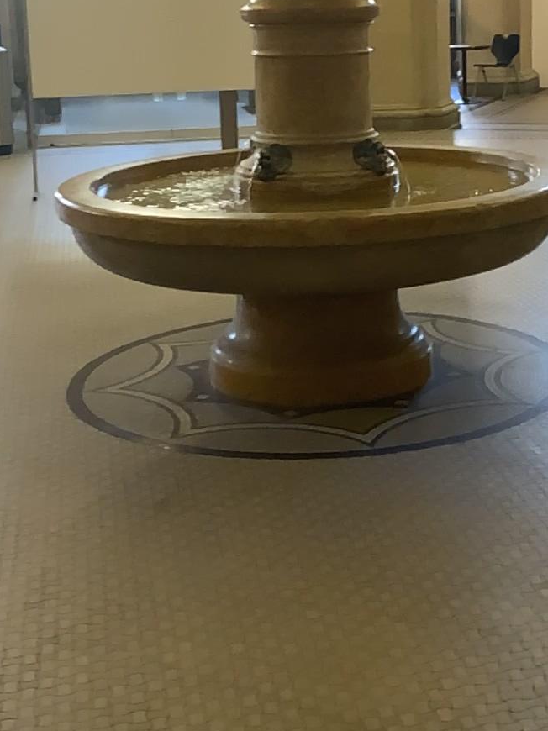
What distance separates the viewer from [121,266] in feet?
15.0

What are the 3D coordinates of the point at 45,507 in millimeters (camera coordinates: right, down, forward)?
(-669, 407, 4088)

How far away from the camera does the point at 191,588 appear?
3.54m

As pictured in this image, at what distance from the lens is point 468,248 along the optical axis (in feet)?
14.6

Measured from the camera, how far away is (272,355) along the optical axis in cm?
495

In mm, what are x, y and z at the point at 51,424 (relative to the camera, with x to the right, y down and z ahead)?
(-771, 199, 4799)

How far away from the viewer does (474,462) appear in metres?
4.30

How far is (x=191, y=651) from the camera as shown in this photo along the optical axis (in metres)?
3.23

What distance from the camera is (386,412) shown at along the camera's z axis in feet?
15.7

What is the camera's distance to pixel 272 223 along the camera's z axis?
4.35 m

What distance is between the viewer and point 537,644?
3168 mm
